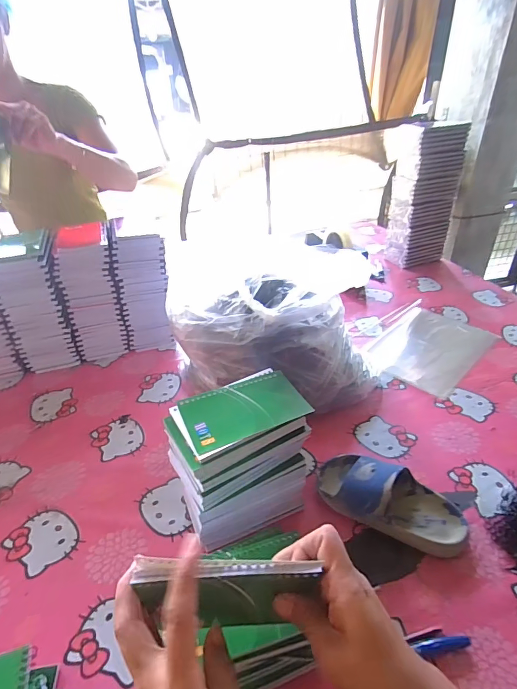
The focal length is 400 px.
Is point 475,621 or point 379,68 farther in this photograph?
point 379,68

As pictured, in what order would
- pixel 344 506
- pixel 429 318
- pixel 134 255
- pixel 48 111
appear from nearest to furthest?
pixel 344 506 < pixel 134 255 < pixel 429 318 < pixel 48 111

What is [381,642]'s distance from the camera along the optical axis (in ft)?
0.819

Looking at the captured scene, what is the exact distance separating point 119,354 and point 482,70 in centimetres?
189.2

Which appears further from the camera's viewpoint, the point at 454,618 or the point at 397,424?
the point at 397,424

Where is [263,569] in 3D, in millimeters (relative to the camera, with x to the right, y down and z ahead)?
(4, 155, 275)

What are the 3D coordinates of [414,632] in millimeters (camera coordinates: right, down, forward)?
(153, 283, 392)

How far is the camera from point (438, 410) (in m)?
0.639

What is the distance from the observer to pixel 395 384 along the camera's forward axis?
2.295 ft

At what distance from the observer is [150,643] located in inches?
9.86

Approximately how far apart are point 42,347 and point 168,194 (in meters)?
1.118

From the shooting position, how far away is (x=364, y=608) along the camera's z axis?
259 millimetres

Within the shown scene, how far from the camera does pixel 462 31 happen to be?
1.707 m

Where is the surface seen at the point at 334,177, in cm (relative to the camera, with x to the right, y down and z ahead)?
(36.9, -81.1, 193.1)

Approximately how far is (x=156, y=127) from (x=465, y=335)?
133.7cm

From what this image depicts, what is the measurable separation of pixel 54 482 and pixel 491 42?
2123 mm

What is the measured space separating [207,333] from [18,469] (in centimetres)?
33.4

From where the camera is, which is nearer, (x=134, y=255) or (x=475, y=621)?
(x=475, y=621)

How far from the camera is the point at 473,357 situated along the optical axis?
29.45 inches

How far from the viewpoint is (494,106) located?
65.98 inches

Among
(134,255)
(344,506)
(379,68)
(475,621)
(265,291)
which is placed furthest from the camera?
(379,68)

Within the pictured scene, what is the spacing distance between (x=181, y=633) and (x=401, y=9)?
265.5 cm

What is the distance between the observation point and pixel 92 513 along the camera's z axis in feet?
1.675
